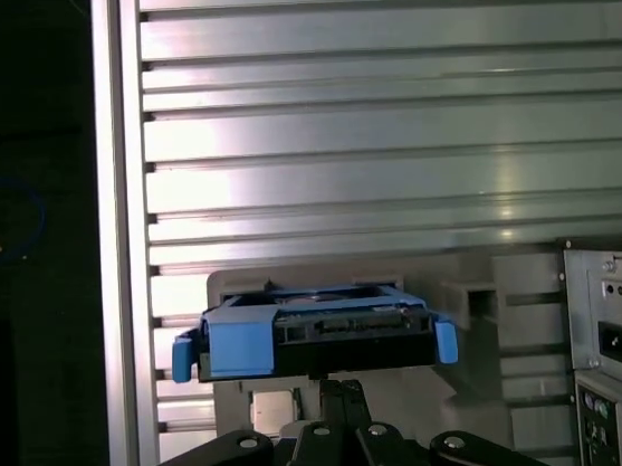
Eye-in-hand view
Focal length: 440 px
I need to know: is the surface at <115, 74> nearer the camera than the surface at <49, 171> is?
yes
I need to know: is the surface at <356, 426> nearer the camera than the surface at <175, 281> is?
yes
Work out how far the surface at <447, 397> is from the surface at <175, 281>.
225 millimeters
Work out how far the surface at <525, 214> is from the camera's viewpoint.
343 millimeters
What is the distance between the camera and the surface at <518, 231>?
343 millimeters
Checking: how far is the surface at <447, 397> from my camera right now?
335 millimeters
